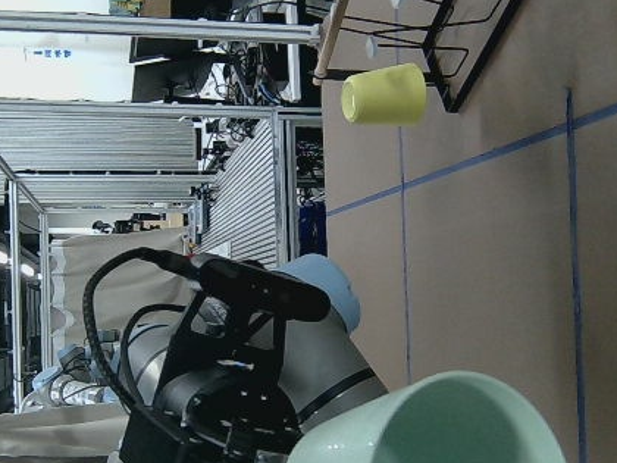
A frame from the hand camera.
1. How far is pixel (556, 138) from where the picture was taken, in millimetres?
723
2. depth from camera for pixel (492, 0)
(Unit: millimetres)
838
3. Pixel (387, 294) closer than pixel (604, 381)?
No
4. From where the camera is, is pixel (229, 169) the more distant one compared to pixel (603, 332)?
Yes
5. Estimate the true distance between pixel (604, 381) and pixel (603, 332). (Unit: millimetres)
46
